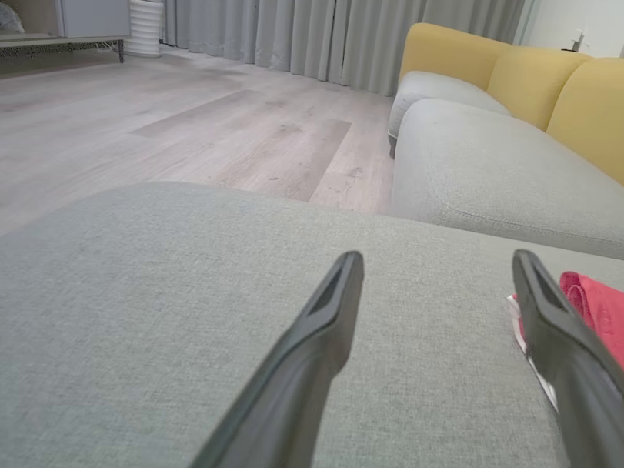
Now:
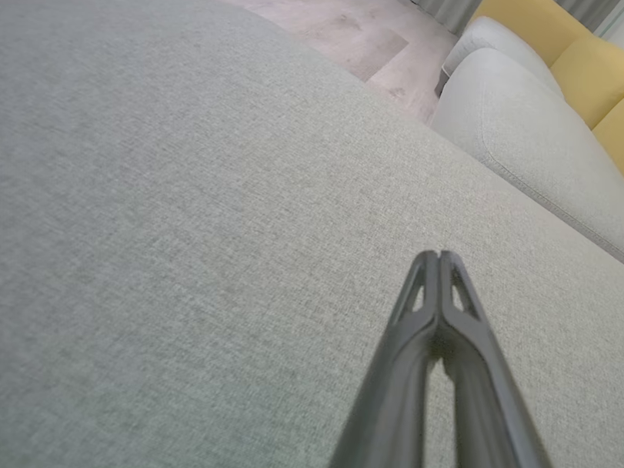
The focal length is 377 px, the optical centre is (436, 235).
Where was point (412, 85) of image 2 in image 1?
[367, 160]
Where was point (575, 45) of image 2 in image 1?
[500, 61]
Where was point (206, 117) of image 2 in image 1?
[107, 332]
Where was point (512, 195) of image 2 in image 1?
[470, 249]
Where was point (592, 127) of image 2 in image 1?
[545, 129]
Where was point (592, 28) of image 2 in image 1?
[510, 40]
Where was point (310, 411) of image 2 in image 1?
out of view
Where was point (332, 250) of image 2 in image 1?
hidden
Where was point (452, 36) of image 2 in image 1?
[390, 99]
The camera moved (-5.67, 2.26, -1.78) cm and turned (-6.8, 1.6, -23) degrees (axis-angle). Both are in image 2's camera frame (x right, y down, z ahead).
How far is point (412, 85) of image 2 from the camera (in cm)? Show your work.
Match in image 1: (367, 160)
Lens distortion: small
Corrected for the turn = (367, 160) rotated by (6.8, -1.6, 23) degrees = (399, 89)
Disparity in x = 399 - 412 = -13 px
Pixels from centre = 399 - 436 = -37 px
Depth = (focal length * move right - pixels from centre * move ahead) / disparity = (377 * (-5.67) - (-37) * (-1.78)) / (-13) = (-2137.59 - 65.86) / (-13) = -2203.45 / (-13) = 169.5 cm
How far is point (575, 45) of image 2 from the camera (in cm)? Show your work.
Match in image 1: (500, 61)
Lens distortion: small
Corrected for the turn = (500, 61) rotated by (6.8, -1.6, 23) degrees = (568, 46)
Disparity in x = 568 - 575 = -7 px, too small to triangulate
Estimated depth ~ 240.8 cm
